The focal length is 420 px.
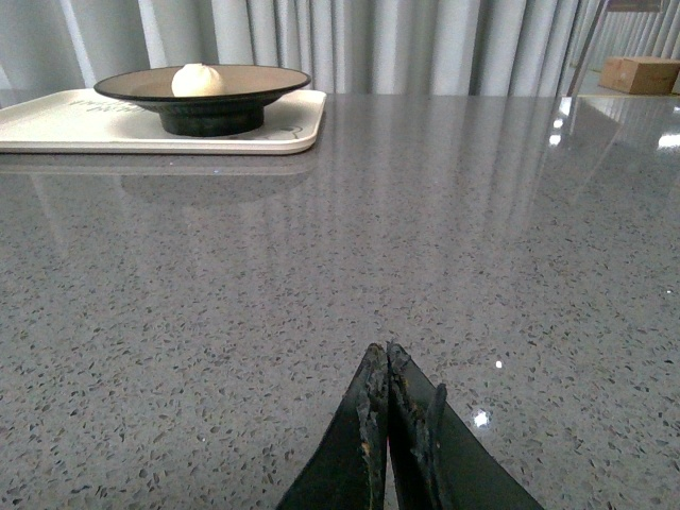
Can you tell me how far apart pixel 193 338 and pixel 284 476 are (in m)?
0.074

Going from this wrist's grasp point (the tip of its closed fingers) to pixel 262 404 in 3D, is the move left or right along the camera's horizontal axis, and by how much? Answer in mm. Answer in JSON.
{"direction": "left", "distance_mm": 35}

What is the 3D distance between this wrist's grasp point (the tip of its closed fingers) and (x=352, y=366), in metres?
0.064

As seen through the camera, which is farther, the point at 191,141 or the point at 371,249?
the point at 191,141

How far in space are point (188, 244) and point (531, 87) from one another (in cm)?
62.2

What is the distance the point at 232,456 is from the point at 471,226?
0.199m

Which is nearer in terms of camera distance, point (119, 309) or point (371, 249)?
point (119, 309)

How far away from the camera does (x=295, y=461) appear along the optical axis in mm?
127

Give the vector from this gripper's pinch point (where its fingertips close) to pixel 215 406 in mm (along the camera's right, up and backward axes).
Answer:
(-51, -28, -45)

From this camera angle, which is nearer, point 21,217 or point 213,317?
point 213,317

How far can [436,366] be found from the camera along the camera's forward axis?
0.162 metres

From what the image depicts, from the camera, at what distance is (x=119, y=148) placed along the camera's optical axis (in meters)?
0.383

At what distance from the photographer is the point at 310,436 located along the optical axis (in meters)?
0.135

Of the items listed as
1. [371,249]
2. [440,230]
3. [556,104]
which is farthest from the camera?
[556,104]

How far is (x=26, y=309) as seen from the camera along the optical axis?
0.625 ft

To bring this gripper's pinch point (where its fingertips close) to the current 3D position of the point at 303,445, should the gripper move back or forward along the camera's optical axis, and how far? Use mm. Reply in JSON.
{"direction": "forward", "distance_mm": 31}

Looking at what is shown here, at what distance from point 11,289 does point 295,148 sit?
24.9 centimetres

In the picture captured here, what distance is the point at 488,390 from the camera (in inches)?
5.98

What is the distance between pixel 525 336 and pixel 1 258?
271 mm

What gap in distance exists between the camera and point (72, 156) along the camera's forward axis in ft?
1.270

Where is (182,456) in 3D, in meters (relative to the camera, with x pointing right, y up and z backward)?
(-0.048, -0.060, -0.129)

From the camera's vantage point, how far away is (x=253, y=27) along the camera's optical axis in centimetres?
62.8

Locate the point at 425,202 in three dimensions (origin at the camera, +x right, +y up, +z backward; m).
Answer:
(0.061, 0.041, -0.302)

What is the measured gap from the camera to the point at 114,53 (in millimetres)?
665

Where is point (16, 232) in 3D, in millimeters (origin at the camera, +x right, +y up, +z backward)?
(-199, 17, -258)

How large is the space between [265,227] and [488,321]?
0.145 meters

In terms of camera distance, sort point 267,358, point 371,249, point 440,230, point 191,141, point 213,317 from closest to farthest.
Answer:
1. point 267,358
2. point 213,317
3. point 371,249
4. point 440,230
5. point 191,141
